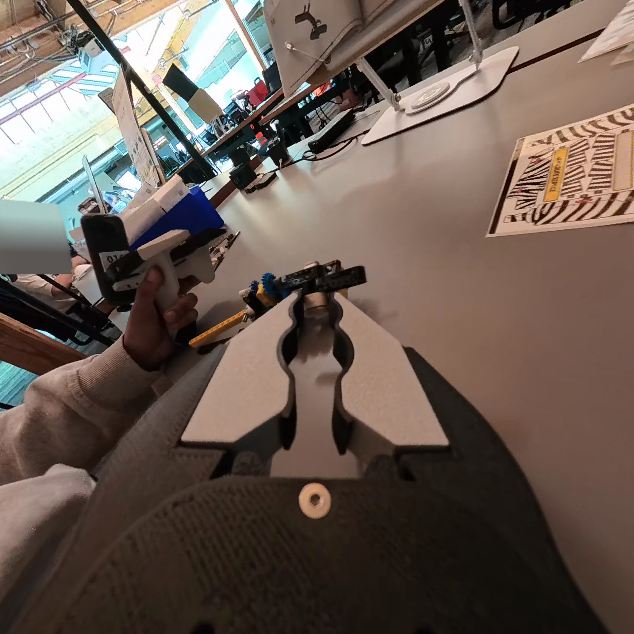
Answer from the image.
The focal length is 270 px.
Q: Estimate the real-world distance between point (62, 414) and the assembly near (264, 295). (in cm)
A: 29.5 centimetres
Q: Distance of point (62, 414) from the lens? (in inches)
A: 12.3 inches
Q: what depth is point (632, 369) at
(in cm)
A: 12.0 centimetres
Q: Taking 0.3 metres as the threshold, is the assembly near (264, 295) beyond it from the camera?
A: no
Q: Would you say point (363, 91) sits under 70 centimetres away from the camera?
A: no
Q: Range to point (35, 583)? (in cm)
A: 17.2 centimetres
